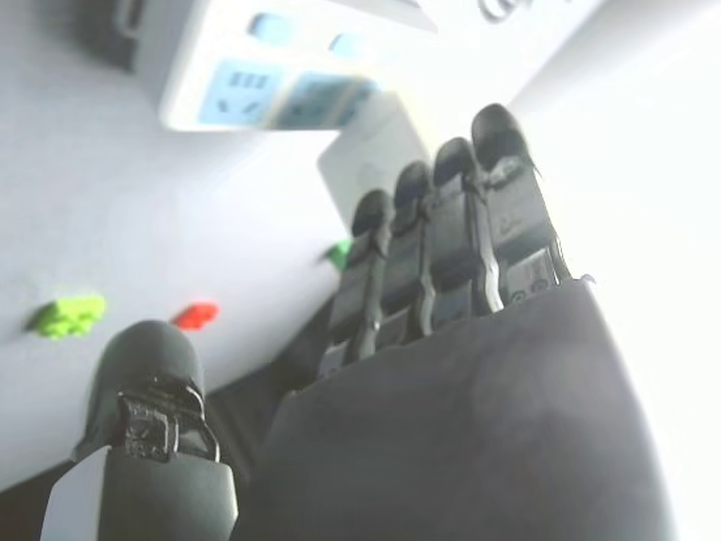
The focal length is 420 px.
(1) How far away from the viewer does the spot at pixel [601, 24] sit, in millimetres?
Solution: 385 mm
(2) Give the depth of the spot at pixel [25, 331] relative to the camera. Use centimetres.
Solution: 28 cm
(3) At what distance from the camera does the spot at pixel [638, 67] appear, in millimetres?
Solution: 390 mm
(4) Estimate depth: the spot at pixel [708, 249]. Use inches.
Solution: 17 in
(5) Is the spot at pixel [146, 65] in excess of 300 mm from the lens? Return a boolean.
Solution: False
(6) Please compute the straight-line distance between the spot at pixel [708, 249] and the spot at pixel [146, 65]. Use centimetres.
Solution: 53 cm
